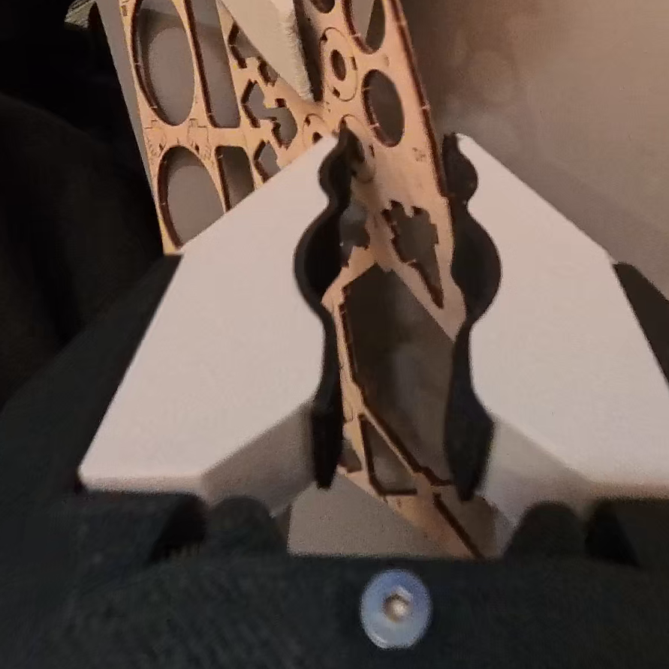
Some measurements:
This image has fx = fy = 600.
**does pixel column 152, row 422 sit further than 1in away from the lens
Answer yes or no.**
yes

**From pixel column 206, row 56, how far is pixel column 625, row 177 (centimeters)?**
Somewhere around 16.7cm.

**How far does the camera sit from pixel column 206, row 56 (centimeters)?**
Around 23.1cm.

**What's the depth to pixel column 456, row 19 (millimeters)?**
Close to 173mm.

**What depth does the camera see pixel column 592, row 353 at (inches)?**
Around 3.0in.

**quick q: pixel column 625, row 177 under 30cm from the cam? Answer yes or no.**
yes

